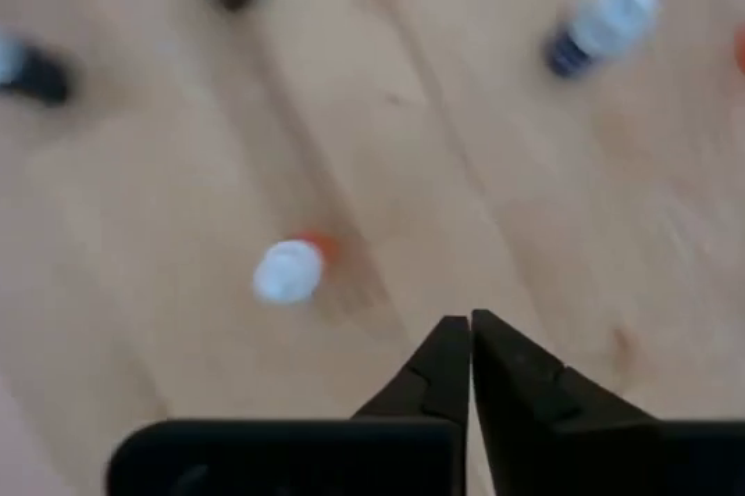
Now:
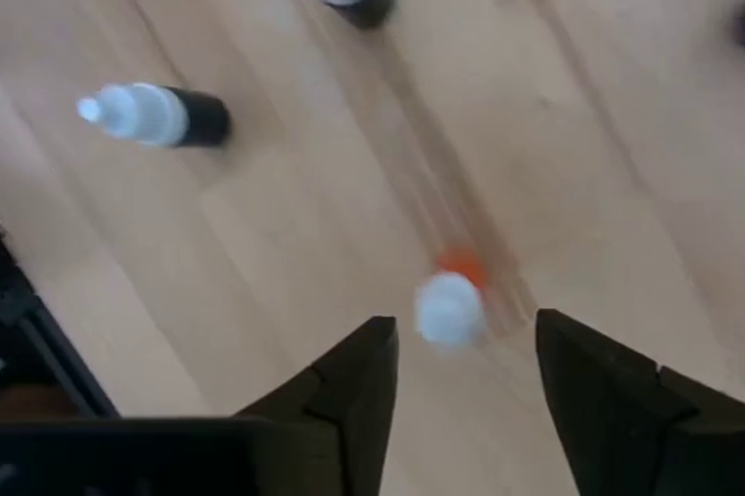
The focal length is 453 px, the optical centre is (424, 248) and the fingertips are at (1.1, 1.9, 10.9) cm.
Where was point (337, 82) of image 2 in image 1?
[198, 57]
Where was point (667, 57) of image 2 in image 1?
[496, 71]
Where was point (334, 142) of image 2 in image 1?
[190, 114]
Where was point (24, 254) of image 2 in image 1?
out of view
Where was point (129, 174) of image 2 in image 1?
out of view
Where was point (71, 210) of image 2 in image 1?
out of view
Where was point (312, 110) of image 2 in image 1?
[169, 81]
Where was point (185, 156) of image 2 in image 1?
[19, 111]
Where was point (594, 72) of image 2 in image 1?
[437, 78]
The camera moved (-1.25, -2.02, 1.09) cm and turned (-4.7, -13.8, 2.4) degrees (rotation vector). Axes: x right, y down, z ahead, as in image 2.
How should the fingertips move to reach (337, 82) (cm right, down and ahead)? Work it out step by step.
Same point in image 1: (198, 57)
Lens distortion: small
Without the rotation = (198, 57) rotated by (4.7, 13.8, -2.4) degrees = (308, 38)
Shift in y = 38 - 82 = -44 px
Pixels from centre = 38 - 248 = -210 px
Depth = (focal length · move down - pixels from centre · move ahead) / shift = (453 · (-2.02) - (-210) · 1.09) / (-44) = (-915.06 - (-228.9)) / (-44) = -686.16 / (-44) = 15.6 cm
Right of the camera = (x - centre x) · depth / focal length = (337 - 424) · 15.6 / 453 = -3.0 cm
Down from the camera = (y - centre y) · depth / focal length = (82 - 248) · 15.6 / 453 = -5.7 cm
From the fingertips = (right, down, depth) - fingertips = (-3.0, -5.7, 15.6) - (1.1, 1.9, 10.9) = (-4.1, -7.6, 4.7) cm
Between the fingers? no
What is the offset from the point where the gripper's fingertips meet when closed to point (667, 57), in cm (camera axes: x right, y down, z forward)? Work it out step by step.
Same point in image 1: (496, 71)
Lens distortion: small
Without the rotation = (496, 71) rotated by (4.7, 13.8, -2.4) degrees = (611, 6)
Shift in x = 611 - 667 = -56 px
Pixels from centre = 611 - 424 = 187 px
Depth = (focal length · move right - pixels from centre · move ahead) / shift = (453 · (-1.25) - 187 · 1.09) / (-56) = (-566.25 - 203.83) / (-56) = -770.08 / (-56) = 13.8 cm
Right of the camera = (x - centre x) · depth / focal length = (667 - 424) · 13.8 / 453 = 7.4 cm
Down from the camera = (y - centre y) · depth / focal length = (57 - 248) · 13.8 / 453 = -5.8 cm
From the fingertips = (right, down, depth) - fingertips = (7.4, -5.8, 13.8) - (1.1, 1.9, 10.9) = (6.3, -7.7, 2.9) cm
Between the fingers? no
